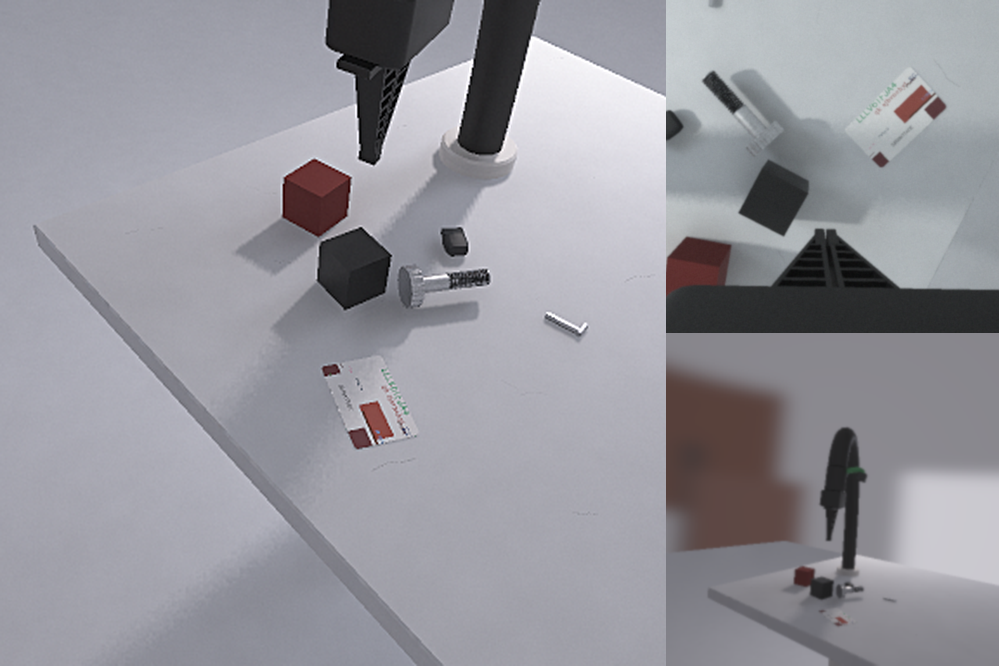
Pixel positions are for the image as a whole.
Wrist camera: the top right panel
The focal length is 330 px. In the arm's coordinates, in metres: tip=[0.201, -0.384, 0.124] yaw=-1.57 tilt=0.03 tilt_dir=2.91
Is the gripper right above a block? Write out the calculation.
Block: pixel (775, 198)
Going straight down, the gripper lands at: (818, 173)
Offset right in the picture ≈ -0.038 m
Offset up in the picture ≈ -0.014 m
Picture right, in the arm's axes = (cos(yaw), sin(yaw)) = (cos(-1.57), sin(-1.57)) = (0.001, -1.000)
Picture up, in the arm's axes = (-sin(yaw), cos(yaw)) = (1.000, 0.001)
Move = offset right × picture right + offset up × picture up = -0.038 × (0.001, -1.000) + (-0.014) × (1.000, 0.001) = (-0.014, 0.038) m
New position = tip + move = (0.201, -0.384) + (-0.014, 0.038) = (0.187, -0.346) m
Length of the move = √((-0.014)² + 0.038²) = 0.040 m
Lined up (within 0.02 m)? 0.040 ≥ 0.02, so no
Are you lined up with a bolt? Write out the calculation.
Bolt: pixel (743, 114)
Going straight down, the gripper lands at: (818, 173)
Offset right in the picture ≈ -0.069 m
Offset up in the picture ≈ 0.058 m
Picture right, in the arm's axes = (cos(yaw), sin(yaw)) = (cos(-1.57), sin(-1.57)) = (0.001, -1.000)
Picture up, in the arm's axes = (-sin(yaw), cos(yaw)) = (1.000, 0.001)
Move = offset right × picture right + offset up × picture up = -0.069 × (0.001, -1.000) + 0.058 × (1.000, 0.001) = (0.058, 0.069) m
New position = tip + move = (0.201, -0.384) + (0.058, 0.069) = (0.259, -0.315) m
Length of the move = √(0.058² + 0.069²) = 0.090 m
Lined up (within 0.02 m)? 0.090 ≥ 0.02, so no
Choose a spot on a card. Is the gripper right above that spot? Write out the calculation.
Card: pixel (895, 117)
Going straight down, the gripper lands at: (818, 173)
Offset right in the picture ≈ 0.074 m
Offset up in the picture ≈ 0.056 m
Picture right, in the arm's axes = (cos(yaw), sin(yaw)) = (cos(-1.57), sin(-1.57)) = (0.001, -1.000)
Picture up, in the arm's axes = (-sin(yaw), cos(yaw)) = (1.000, 0.001)
Move = offset right × picture right + offset up × picture up = 0.074 × (0.001, -1.000) + 0.056 × (1.000, 0.001) = (0.056, -0.074) m
New position = tip + move = (0.201, -0.384) + (0.056, -0.074) = (0.257, -0.458) m
Length of the move = √(0.056² + (-0.074)²) = 0.093 m
Lined up (within 0.02 m)? 0.093 ≥ 0.02, so no
